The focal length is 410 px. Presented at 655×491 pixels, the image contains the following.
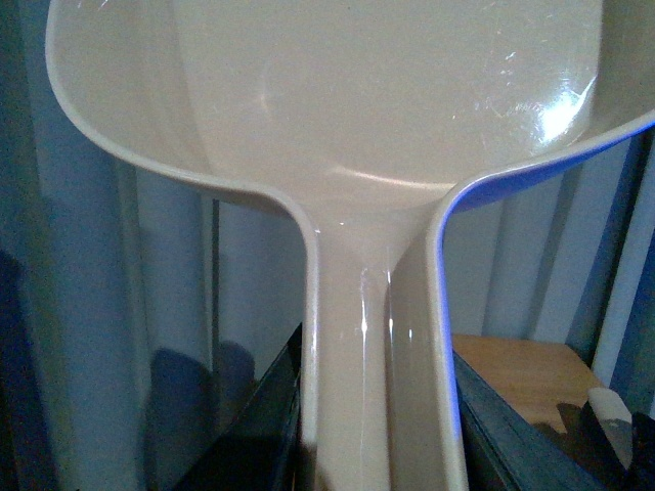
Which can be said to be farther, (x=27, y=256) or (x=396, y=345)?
(x=27, y=256)

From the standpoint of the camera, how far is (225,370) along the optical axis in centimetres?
72.6

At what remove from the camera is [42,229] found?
1.997ft

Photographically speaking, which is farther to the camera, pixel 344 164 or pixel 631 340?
pixel 631 340

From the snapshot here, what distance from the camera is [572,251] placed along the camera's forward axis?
675mm

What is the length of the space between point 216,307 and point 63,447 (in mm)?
390

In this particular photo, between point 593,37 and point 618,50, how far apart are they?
0.013 m

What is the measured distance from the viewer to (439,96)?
16.4cm

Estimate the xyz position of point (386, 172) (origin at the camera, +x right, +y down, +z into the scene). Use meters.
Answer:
(0.023, -0.031, 0.160)

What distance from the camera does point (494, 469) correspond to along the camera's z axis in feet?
0.216

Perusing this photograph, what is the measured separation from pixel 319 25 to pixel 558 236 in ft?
2.068

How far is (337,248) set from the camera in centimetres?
9.8

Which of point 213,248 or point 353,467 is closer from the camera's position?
point 353,467

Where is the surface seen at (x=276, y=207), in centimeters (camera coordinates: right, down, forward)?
(-1.1, -1.0, 9.4)

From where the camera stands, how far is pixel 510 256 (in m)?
0.689

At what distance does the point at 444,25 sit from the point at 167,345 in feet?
2.188

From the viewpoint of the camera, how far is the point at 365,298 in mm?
94
